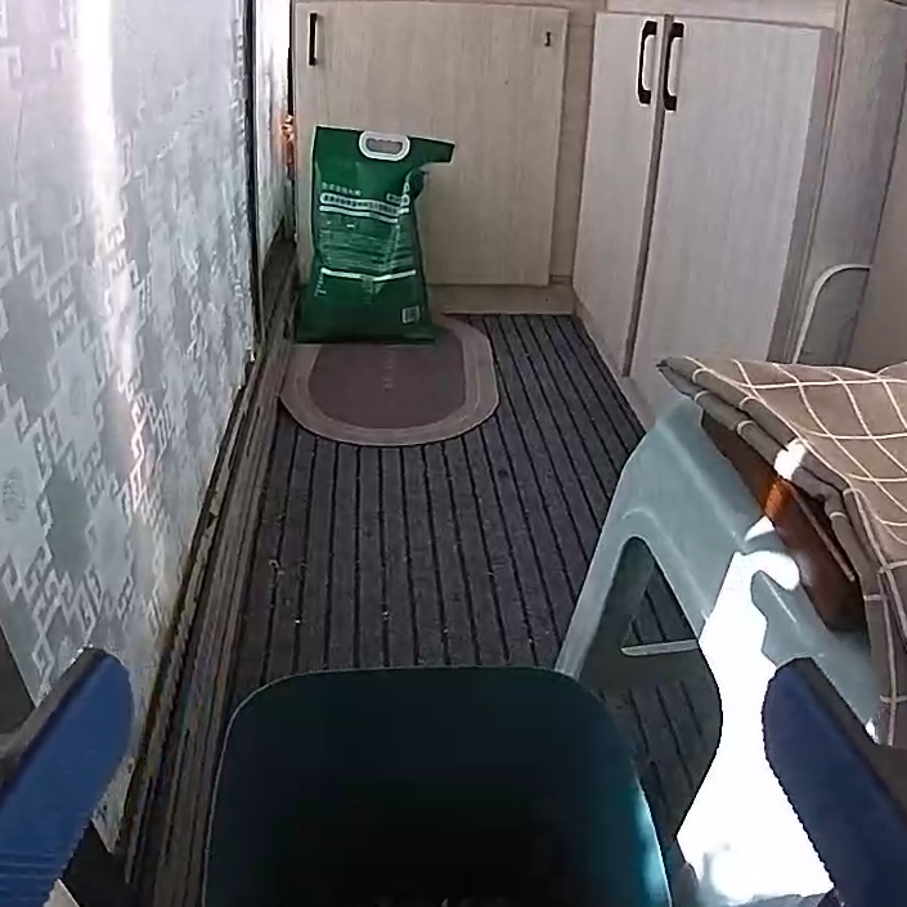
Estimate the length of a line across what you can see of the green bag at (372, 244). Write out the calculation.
Actual span ~ 41.1 cm
Edge pixels: (364, 339), (382, 133)
Span in the image = sqrt((382 - 364)**2 + (339 - 133)**2) = 207 px
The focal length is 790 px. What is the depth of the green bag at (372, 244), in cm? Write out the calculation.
Depth = focal length * actual span / span in the image = 790 * 41.1 / 207 = 156.9 cm
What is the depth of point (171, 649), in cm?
65.2
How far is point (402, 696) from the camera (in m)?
0.460
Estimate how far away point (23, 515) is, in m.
0.375
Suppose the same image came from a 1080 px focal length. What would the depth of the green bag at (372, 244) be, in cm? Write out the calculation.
Depth = focal length * actual span / span in the image = 1080 * 41.1 / 207 = 214.4 cm
